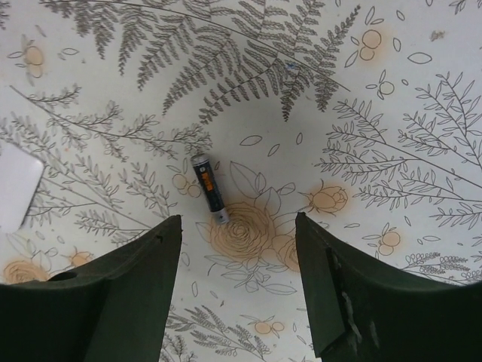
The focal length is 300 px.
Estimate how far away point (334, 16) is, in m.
0.137
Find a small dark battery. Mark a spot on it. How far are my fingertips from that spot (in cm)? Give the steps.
Where the fingertips would meet: pixel (238, 222), depth: about 14.9 cm
Small dark battery: pixel (199, 161), depth: about 16.4 cm
Forward = object depth - fingertip depth = 16.4 - 14.9 = 1.5 cm
Right of the fingertips: about -2.1 cm
Down from the fingertips: about -3.2 cm
Total distance = sqrt(forward^2 + right^2 + down^2) = sqrt(1.5^2 + (-2.1)^2 + (-3.2)^2) = 4.1 cm
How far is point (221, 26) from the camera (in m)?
0.145
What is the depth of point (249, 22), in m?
0.143
